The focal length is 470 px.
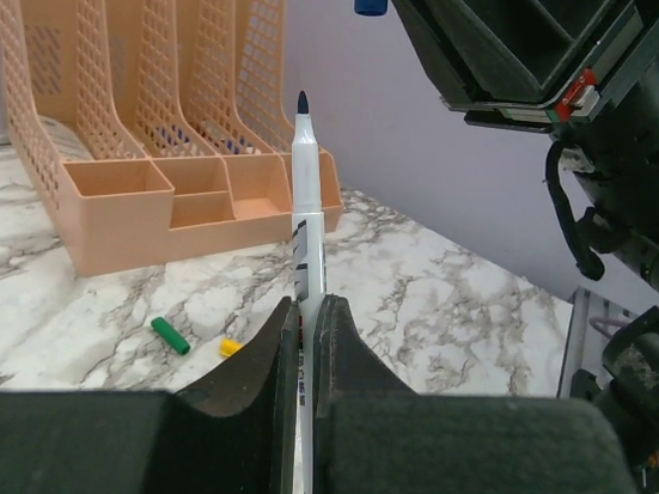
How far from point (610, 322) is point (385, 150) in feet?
1.358

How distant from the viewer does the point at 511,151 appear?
0.673 m

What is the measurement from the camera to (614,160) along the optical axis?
209 mm

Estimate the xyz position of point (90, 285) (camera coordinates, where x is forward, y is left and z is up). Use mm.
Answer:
(435, 222, -36)

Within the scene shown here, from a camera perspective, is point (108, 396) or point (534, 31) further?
point (534, 31)

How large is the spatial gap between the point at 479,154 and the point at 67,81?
22.85 inches

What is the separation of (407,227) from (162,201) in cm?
39.1

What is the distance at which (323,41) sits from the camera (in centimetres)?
75.9

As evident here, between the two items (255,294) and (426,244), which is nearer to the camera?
(255,294)

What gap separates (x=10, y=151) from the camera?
22.85 inches

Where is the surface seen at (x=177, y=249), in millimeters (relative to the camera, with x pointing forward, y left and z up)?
(491, 158, -3)

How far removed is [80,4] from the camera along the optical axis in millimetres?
555

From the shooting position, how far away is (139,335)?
0.403 metres

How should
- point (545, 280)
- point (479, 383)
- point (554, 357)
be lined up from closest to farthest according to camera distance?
point (479, 383) < point (554, 357) < point (545, 280)

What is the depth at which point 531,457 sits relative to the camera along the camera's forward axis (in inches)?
1.22

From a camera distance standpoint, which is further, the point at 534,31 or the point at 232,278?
the point at 232,278

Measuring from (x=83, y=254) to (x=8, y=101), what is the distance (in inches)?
10.98

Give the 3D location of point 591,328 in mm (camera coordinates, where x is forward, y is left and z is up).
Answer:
(620, -352, -109)

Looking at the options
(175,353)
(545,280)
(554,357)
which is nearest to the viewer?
(175,353)

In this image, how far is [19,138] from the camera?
548 mm

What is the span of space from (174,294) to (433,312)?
29.4 centimetres

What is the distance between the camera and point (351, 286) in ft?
1.811

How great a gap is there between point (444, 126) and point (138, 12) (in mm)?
455
